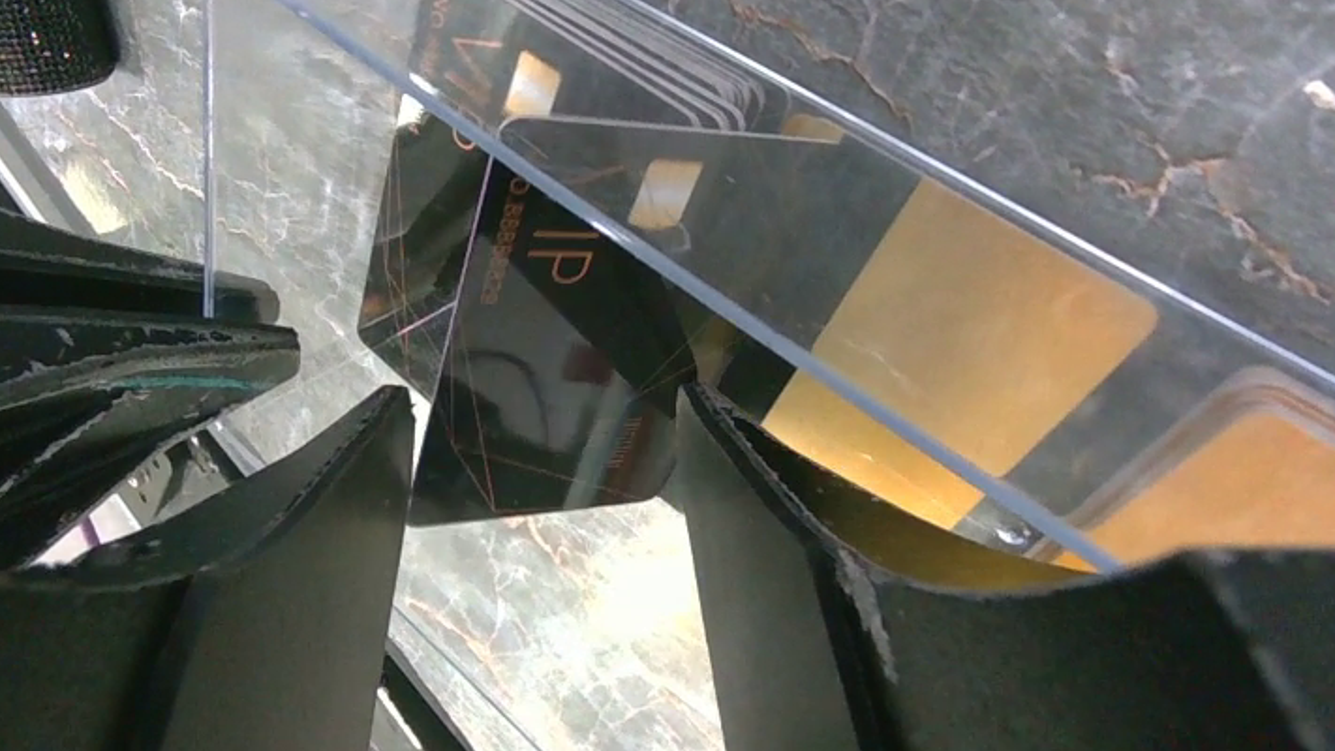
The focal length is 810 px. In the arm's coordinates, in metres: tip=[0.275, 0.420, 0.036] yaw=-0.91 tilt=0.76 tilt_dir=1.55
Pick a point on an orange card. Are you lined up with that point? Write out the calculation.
Orange card: pixel (1243, 483)
Where the gripper would land if it went straight down: (545, 400)
Offset right in the image ~ 0.100 m
Offset up in the image ~ 0.010 m (measured in the arm's xy plane; from this camera angle, the point appears below the landing spot)
Image right, in the arm's axes = (cos(yaw), sin(yaw)) = (cos(-0.91), sin(-0.91)) = (0.614, -0.790)
Image up, in the arm's axes = (-sin(yaw), cos(yaw)) = (0.790, 0.614)
Move = offset right * image right + offset up * image up = 0.100 * (0.614, -0.790) + 0.010 * (0.790, 0.614) = (0.069, -0.073) m
Target = tip + move = (0.275, 0.420) + (0.069, -0.073) = (0.344, 0.347) m
Length of the move = sqrt(0.069**2 + (-0.073)**2) = 0.100 m
Lined up (within 0.02 m)? 0.100 >= 0.02, so no
